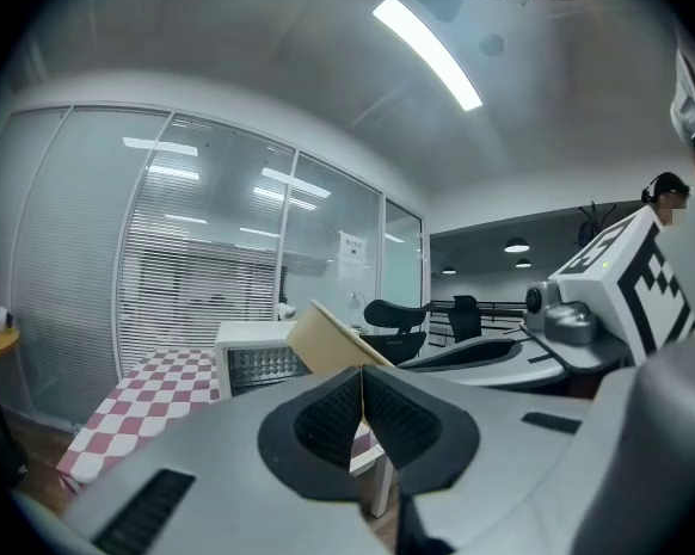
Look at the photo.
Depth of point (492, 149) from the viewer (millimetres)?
1641 millimetres
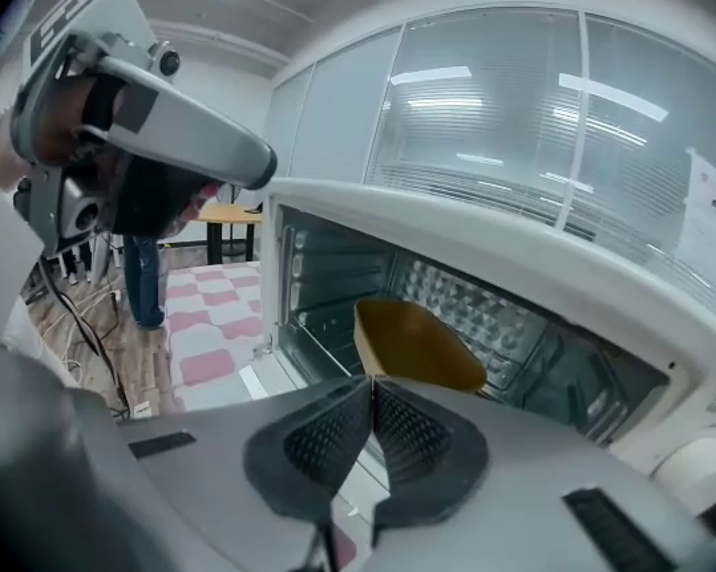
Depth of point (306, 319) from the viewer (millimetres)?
310 millimetres
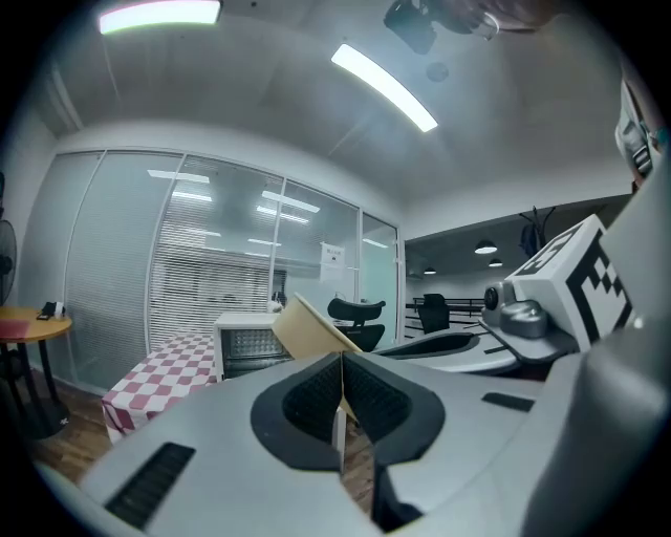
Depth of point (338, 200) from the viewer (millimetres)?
1921 millimetres
